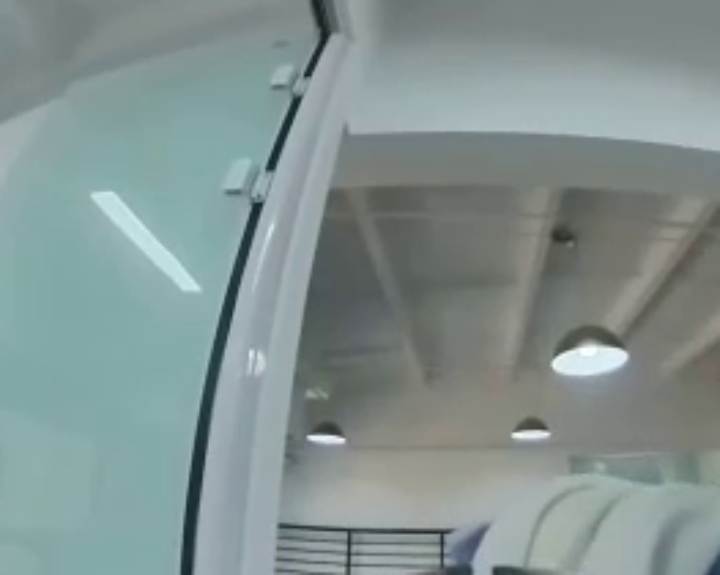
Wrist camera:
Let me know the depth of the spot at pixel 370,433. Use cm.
Its depth is about 555.8 centimeters.
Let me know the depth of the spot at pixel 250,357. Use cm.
Its depth is about 67.8 centimeters.
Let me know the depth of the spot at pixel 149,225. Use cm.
Its depth is about 84.3 centimeters.
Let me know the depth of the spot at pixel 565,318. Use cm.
Its depth is about 459.9 centimeters.
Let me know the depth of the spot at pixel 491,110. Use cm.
Its depth is about 113.3 centimeters.
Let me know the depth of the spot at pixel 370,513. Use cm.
Its depth is about 501.4 centimeters.
